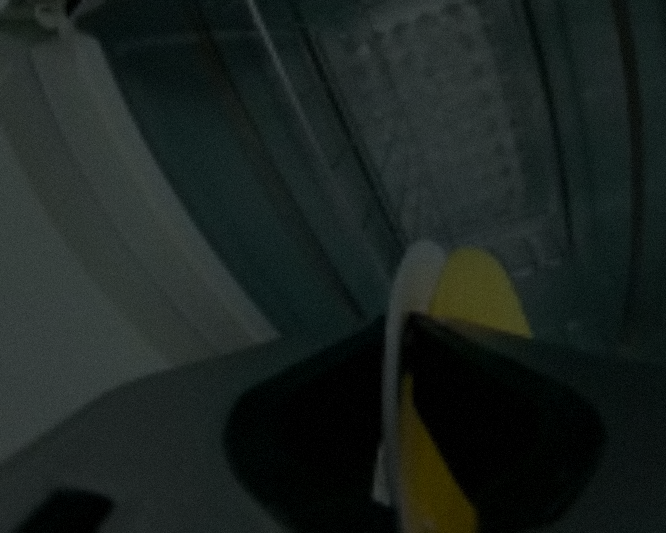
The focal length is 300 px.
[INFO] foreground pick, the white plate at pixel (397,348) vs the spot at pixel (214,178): the white plate at pixel (397,348)
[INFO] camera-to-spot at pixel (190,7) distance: 0.097 meters
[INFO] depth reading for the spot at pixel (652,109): 0.073 meters
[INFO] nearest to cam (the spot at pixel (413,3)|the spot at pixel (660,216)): the spot at pixel (660,216)
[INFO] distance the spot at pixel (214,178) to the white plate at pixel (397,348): 0.110 meters
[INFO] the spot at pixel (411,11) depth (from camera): 0.194 meters
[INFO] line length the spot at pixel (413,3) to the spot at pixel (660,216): 0.250 meters
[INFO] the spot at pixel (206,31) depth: 0.107 meters
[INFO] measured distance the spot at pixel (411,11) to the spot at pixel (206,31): 0.193 meters
